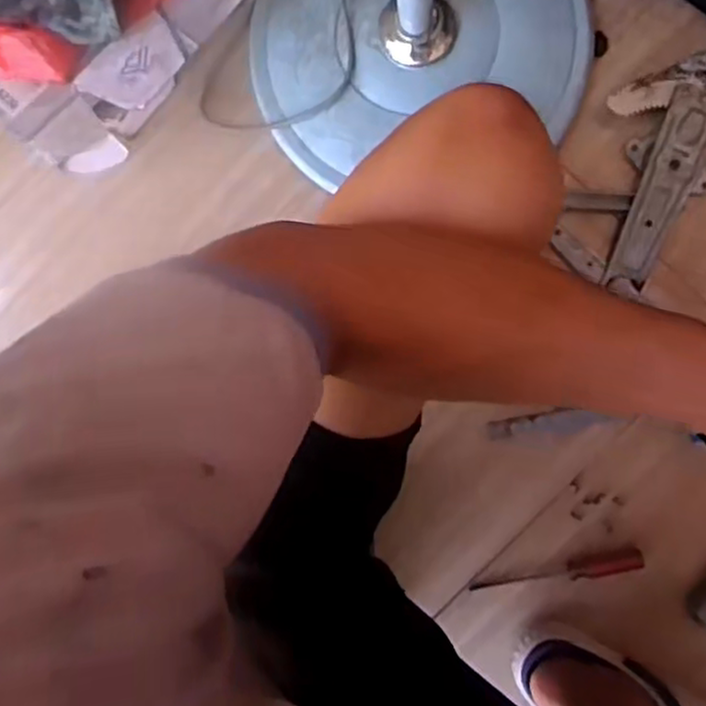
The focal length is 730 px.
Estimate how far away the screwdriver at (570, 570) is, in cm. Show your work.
Edge pixels: (467, 589), (643, 556)
Physical size parallel to the image plane ≈ 20.9 cm
Apparent size = √((643 - 467)² + (589 - 556)²) = 179 px
Distance = focal length · physical size / apparent size = 730 · 20.9 / 179 = 85.2 cm
